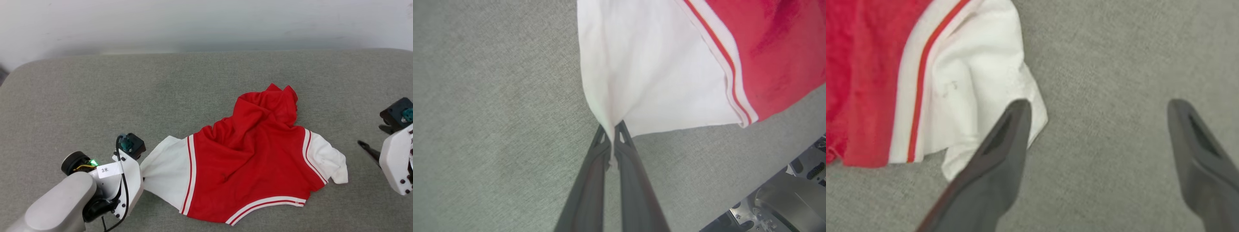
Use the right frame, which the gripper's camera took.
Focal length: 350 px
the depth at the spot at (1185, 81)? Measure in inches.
Maybe 9.6 in.
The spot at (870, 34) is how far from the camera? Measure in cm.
The depth is 20.1 cm.
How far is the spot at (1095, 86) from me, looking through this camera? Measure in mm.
232 mm, roughly.
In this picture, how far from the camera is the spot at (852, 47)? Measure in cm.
Estimated at 20.6 cm.
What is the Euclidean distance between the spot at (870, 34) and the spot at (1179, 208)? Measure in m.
Best guess: 0.219 m.
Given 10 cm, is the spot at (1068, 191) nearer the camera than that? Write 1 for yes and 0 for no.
0
